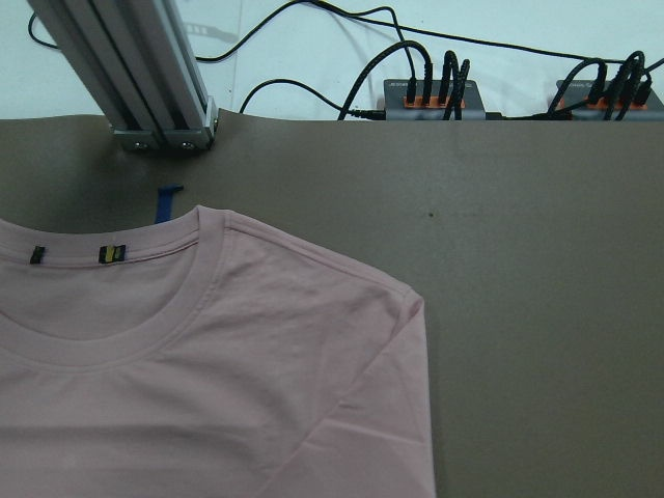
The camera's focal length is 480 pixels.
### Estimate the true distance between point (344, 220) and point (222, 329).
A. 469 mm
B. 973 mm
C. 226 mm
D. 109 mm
D

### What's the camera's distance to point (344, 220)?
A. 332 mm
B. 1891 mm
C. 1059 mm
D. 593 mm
A

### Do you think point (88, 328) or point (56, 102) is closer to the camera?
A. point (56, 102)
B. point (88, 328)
B

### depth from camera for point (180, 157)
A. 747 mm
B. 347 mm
B

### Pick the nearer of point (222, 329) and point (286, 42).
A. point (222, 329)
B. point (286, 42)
A

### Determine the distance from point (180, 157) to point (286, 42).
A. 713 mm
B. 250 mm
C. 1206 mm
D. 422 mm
B

